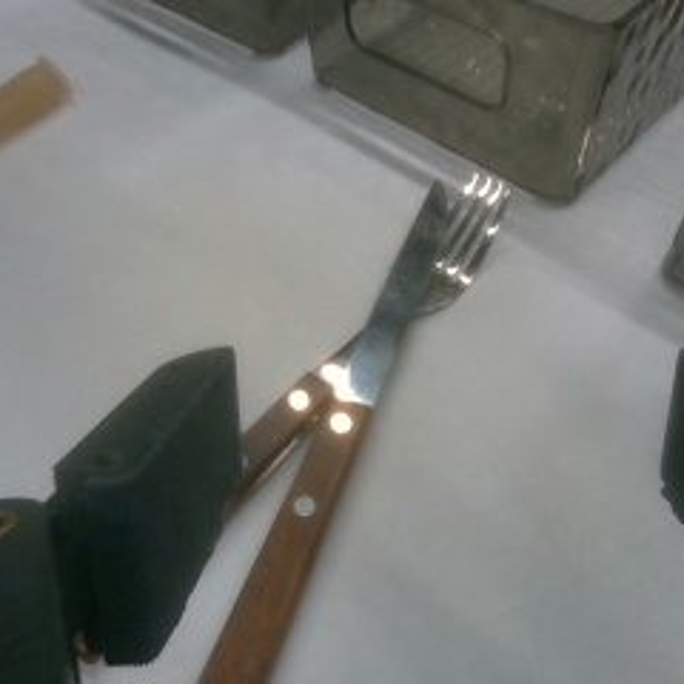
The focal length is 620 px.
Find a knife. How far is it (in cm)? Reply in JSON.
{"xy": [246, 648], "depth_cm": 15.2}
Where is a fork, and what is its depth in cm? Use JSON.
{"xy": [272, 437], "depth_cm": 18.6}
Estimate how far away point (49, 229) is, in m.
0.254
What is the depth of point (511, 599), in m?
0.167
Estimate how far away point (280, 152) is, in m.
0.281
